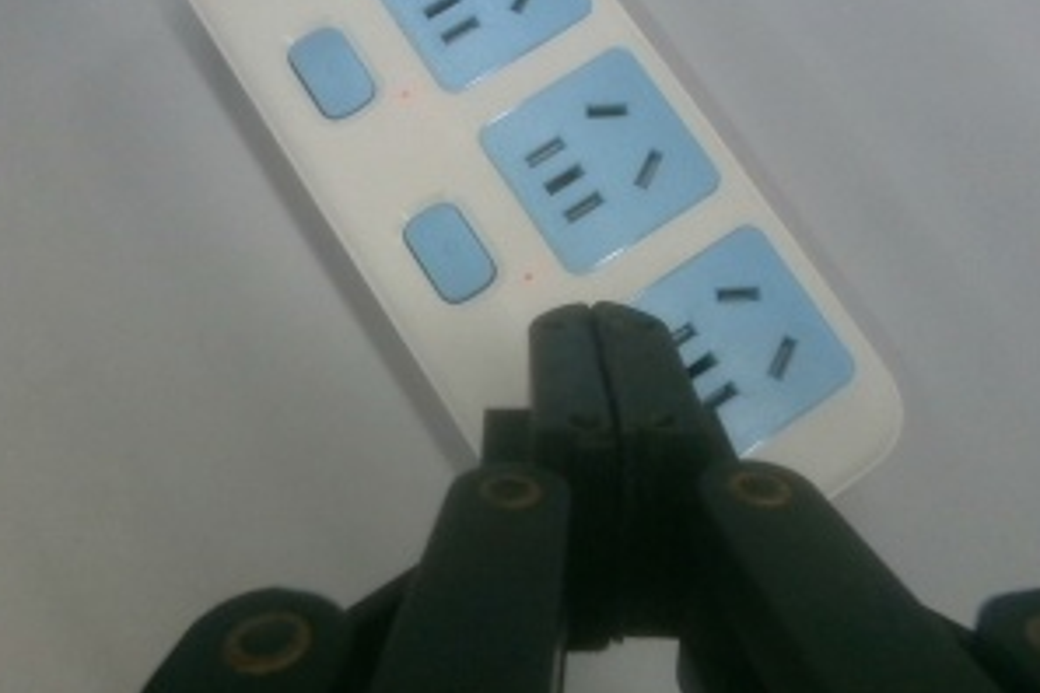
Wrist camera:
The real-world width of the blue switch at (337, 78) is close to 0.5 in.
